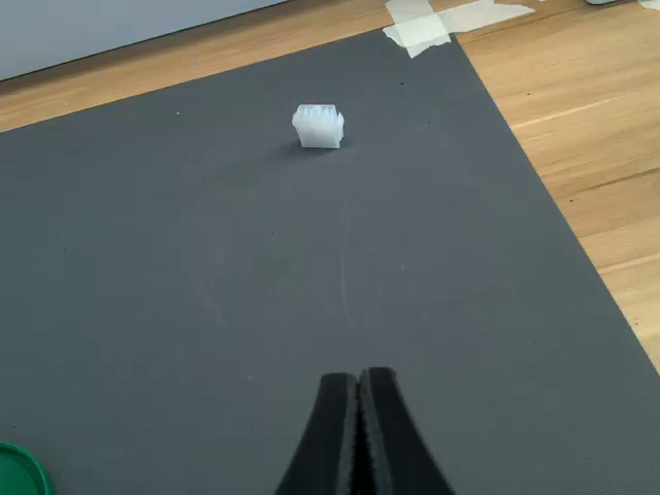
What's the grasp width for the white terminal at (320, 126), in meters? 0.031 m
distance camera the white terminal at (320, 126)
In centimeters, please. 36.7 cm
